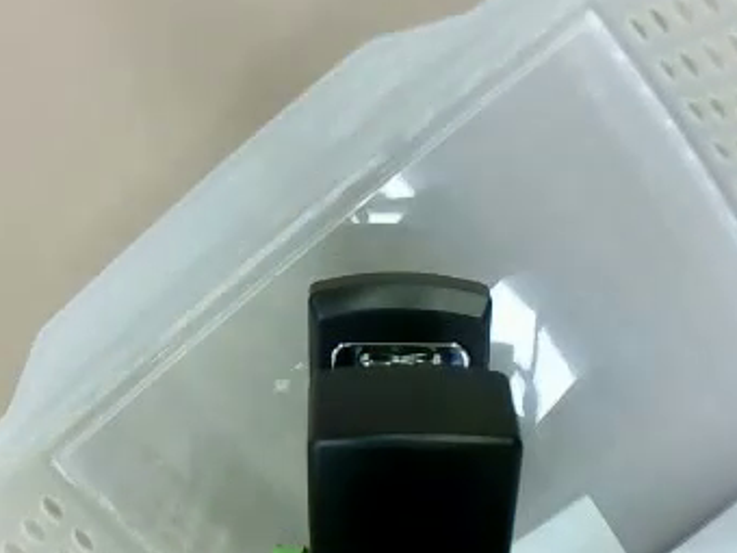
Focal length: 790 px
distance from camera to the surface at 92,40 - 19.0 centimeters
the surface at 89,157 depth (from camera) - 19.4 centimeters
measured distance the surface at 1,536 to the surface at 11,443 - 5.6 centimeters
the surface at 256,300 z distance from camera - 19.9 centimeters
camera-to-surface at 588,241 distance - 19.9 centimeters
the surface at 432,48 observed depth - 12.0 centimeters
nearer item, the surface at 1,536 vs the surface at 11,443 - the surface at 11,443
estimated 3D distance, the surface at 256,300 to the surface at 92,40 - 8.1 centimeters
